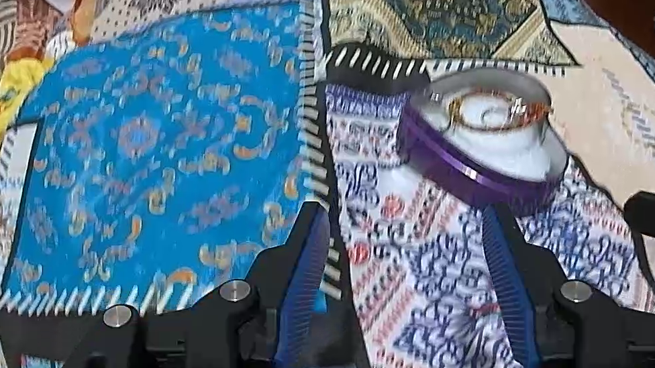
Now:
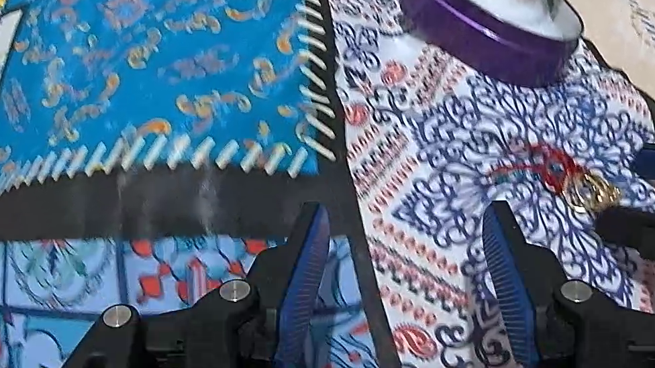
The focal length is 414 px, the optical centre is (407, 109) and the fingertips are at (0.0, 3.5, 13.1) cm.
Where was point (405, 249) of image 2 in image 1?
out of view
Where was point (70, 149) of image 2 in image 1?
[106, 288]
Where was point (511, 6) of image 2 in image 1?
[501, 139]
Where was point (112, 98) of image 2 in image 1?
[137, 242]
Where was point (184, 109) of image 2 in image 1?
[205, 260]
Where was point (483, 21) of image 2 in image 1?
[472, 165]
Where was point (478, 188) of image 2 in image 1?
[467, 318]
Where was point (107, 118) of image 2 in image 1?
[136, 262]
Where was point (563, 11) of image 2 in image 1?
[550, 138]
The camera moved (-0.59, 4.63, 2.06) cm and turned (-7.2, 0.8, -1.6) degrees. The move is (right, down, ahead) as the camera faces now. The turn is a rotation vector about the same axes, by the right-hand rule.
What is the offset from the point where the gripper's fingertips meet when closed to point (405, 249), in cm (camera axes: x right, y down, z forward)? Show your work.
In image 1: out of view, so can't triangulate
Depth ≈ 15.6 cm
Right of the camera ≈ -0.1 cm
Down from the camera ≈ 5.5 cm
Offset = (right, down, depth) - fingertips = (-0.1, 5.5, 15.6) - (0.0, 3.5, 13.1) = (-0.1, 2.0, 2.5) cm
Between the fingers? no
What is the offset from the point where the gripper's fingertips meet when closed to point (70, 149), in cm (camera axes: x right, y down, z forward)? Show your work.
In image 1: (106, 288)
Lens distortion: too large to triangulate
Depth ≈ 13.1 cm
Right of the camera ≈ -14.2 cm
Down from the camera ≈ 1.7 cm
Offset = (right, down, depth) - fingertips = (-14.2, 1.7, 13.1) - (0.0, 3.5, 13.1) = (-14.2, -1.8, 0.0) cm
Between the fingers? no
